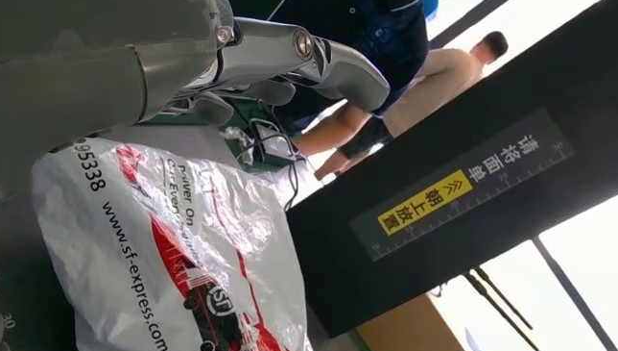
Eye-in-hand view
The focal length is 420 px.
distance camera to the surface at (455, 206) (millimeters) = 414
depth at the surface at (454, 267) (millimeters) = 417
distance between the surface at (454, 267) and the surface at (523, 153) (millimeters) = 126
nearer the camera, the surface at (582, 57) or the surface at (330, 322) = surface at (582, 57)
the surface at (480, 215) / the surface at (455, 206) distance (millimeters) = 24
